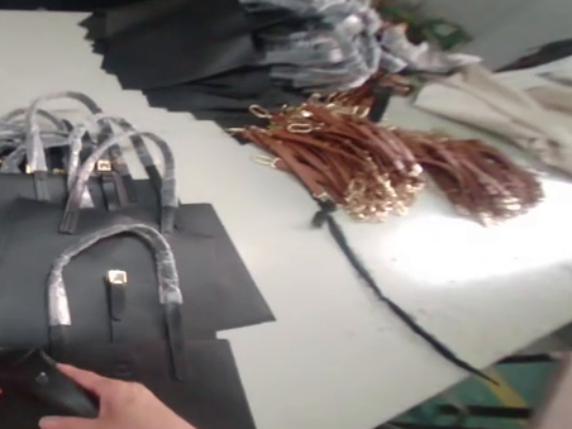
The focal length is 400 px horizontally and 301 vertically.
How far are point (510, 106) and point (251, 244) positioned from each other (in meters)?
1.015

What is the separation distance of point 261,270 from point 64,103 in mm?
532

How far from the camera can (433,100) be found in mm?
1438

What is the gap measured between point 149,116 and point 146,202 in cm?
29.9

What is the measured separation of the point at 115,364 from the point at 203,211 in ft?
1.225

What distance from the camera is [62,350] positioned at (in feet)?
1.359

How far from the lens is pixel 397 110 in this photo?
136.6 cm

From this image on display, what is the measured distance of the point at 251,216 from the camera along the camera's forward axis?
0.766 metres

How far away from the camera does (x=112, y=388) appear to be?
1.034 feet

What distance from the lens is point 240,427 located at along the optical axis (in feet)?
1.647

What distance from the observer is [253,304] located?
0.637m

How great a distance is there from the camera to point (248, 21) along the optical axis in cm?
85.6

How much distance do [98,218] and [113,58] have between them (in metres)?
0.560

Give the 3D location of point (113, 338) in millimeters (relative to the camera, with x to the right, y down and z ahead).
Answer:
(-198, 210, 463)

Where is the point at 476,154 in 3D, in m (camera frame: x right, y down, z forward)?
(0.401, -0.181, 1.283)

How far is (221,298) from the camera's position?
608 mm

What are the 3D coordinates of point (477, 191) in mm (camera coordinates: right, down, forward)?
(373, -57, 1170)
